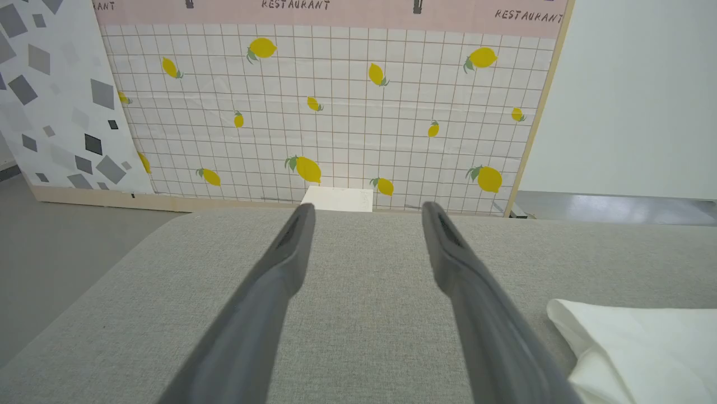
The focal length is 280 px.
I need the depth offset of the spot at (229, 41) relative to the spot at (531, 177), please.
Approximately -31.7 cm

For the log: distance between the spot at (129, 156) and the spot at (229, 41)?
Approximately 55.6 cm

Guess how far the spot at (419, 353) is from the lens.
Approximately 21.4 cm

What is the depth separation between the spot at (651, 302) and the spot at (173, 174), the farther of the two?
Approximately 71.9 cm

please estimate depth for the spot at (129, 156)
Approximately 94.1 cm

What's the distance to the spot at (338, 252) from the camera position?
Approximately 32.9 cm

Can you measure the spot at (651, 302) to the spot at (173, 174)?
Approximately 119.9 cm

